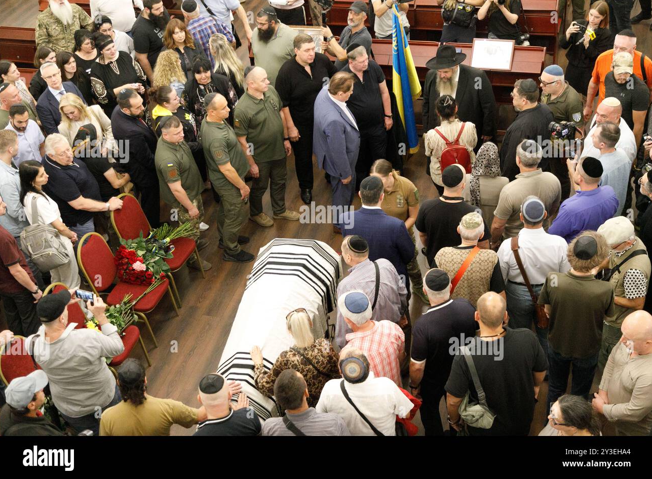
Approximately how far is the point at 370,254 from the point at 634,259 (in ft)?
5.60

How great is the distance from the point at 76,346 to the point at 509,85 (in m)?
5.14

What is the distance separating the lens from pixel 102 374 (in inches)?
166

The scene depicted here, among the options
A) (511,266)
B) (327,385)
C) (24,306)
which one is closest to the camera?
(327,385)

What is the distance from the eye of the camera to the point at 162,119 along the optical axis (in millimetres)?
5552

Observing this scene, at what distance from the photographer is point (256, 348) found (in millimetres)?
4142

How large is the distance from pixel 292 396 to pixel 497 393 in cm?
113

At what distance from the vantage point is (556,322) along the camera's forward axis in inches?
161

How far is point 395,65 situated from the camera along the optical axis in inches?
267

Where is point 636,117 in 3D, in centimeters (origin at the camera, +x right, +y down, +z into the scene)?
(275, -108, 591)

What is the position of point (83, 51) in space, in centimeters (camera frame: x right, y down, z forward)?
(-242, -187, 667)

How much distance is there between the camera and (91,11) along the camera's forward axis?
25.4 feet

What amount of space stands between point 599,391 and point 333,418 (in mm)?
1690

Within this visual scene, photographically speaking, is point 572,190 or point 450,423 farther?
point 572,190

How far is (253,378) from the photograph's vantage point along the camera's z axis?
13.4 ft

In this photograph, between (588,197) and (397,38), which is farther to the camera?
(397,38)

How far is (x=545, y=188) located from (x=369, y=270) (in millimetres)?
1504

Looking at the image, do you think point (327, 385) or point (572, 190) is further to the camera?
point (572, 190)

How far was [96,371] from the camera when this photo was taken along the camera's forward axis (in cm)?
415

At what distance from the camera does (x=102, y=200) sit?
5873 mm

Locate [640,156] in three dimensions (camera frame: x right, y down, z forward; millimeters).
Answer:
(2855, -753, 6063)

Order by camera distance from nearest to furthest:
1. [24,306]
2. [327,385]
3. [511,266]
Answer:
[327,385] < [511,266] < [24,306]

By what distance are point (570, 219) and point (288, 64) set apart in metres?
3.04
